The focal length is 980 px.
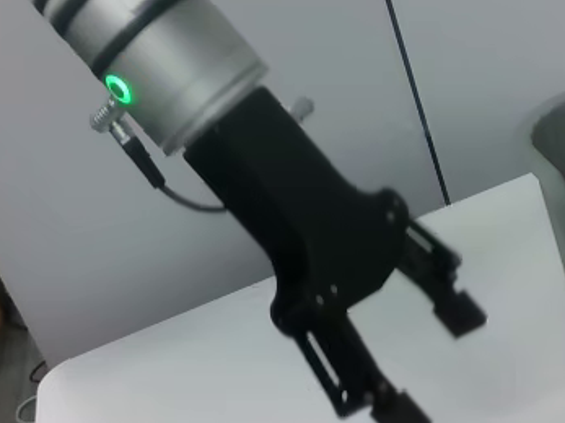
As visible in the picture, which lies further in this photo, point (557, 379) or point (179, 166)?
point (179, 166)

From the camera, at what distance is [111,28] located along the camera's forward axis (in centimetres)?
38.7

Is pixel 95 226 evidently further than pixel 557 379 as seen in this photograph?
Yes

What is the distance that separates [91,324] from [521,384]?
1.375 feet

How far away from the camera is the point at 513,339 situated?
63.5 centimetres

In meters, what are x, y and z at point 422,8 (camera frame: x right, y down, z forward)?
(0.112, -0.162, 0.785)

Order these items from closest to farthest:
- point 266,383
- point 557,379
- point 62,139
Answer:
point 557,379, point 266,383, point 62,139

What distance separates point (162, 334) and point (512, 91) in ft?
1.157

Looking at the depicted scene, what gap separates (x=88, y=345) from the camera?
884 millimetres

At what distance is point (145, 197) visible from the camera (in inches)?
32.54

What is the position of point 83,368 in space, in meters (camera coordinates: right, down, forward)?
(-0.157, 0.124, 0.785)

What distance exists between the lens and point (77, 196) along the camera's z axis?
81.9 centimetres

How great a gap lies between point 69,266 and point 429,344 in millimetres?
340

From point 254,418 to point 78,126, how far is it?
0.286 m

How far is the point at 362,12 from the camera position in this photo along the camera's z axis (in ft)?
2.567

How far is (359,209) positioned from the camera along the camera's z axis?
1.386 ft

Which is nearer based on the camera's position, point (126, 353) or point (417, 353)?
point (417, 353)

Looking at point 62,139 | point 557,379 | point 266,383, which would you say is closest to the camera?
point 557,379

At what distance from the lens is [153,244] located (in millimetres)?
847

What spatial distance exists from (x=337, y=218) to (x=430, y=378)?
245mm

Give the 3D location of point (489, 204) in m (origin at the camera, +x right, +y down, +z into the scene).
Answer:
(0.166, -0.006, 0.790)

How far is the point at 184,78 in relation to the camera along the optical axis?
0.391m

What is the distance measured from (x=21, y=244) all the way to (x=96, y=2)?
48.4 centimetres
